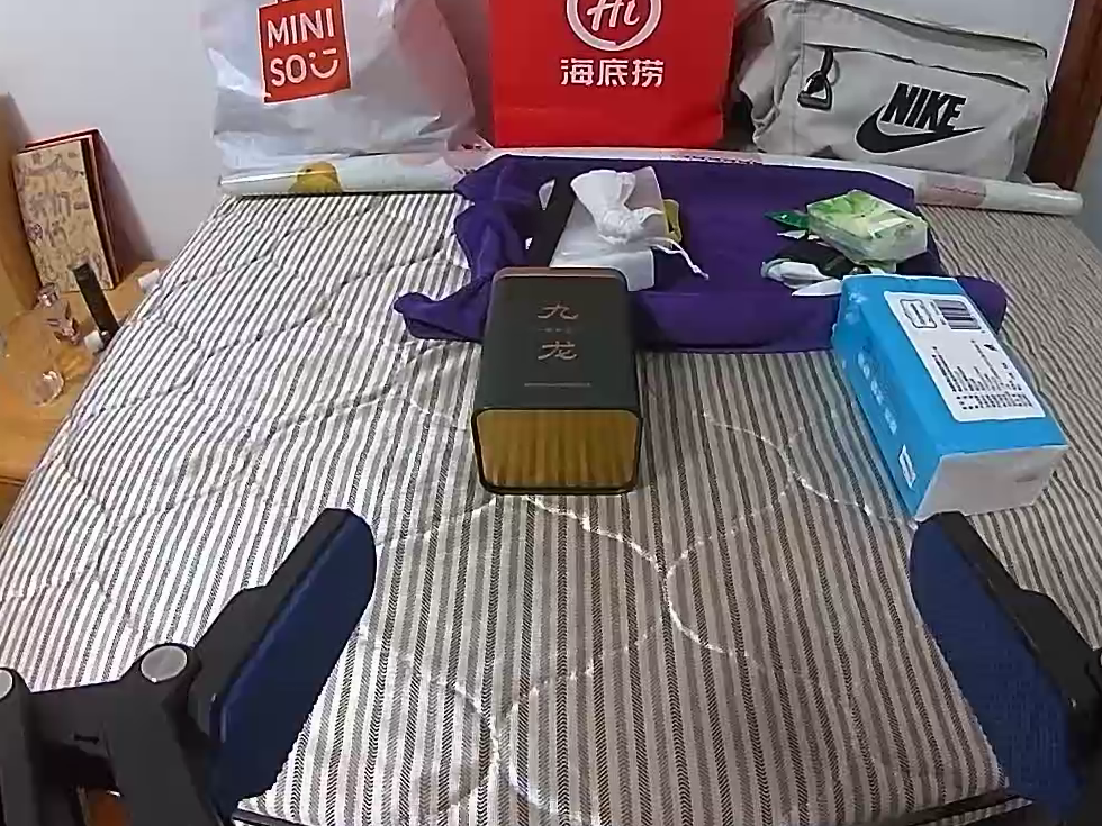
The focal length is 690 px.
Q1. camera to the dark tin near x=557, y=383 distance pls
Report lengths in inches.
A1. 12.9 in

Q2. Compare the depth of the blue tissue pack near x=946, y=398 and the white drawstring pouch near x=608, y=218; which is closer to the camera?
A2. the blue tissue pack

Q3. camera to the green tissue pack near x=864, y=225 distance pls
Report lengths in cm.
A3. 45.7 cm

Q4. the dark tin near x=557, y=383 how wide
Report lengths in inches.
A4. 3.1 in

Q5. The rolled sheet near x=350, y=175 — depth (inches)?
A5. 22.7 in

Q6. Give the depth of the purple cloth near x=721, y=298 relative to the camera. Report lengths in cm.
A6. 43.8 cm

